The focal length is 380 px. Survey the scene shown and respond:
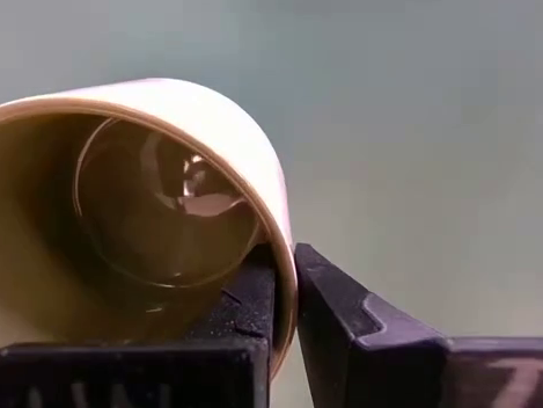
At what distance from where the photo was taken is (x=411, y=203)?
21.9cm

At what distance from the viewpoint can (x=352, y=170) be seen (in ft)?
0.677

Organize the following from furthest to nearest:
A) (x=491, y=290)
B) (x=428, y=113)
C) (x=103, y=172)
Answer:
(x=491, y=290), (x=428, y=113), (x=103, y=172)

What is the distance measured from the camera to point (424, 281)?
24.6 cm

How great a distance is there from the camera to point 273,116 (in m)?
0.189

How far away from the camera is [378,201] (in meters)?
0.216

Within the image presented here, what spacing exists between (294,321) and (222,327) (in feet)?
0.105

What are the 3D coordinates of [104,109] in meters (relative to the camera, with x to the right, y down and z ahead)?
(-0.040, -0.022, 0.087)

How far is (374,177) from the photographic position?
0.687 ft

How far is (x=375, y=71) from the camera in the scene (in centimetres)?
18.3

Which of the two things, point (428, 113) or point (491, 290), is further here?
point (491, 290)

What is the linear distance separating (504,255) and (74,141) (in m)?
0.252

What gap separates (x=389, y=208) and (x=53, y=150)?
6.76 inches

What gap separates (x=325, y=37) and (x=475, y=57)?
75 millimetres

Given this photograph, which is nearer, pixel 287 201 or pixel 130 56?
pixel 130 56

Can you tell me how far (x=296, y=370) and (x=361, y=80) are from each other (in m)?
0.204

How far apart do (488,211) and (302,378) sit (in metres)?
0.171

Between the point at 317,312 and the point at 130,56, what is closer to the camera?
the point at 317,312

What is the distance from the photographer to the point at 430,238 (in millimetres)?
231

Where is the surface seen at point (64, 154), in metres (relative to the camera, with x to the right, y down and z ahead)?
(-0.078, -0.018, 0.138)

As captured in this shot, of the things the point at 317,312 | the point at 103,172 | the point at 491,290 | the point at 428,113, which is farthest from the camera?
the point at 491,290

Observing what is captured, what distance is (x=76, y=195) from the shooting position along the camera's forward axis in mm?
150

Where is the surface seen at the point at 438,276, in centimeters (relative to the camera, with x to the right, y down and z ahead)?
(10.8, 4.7, 24.6)
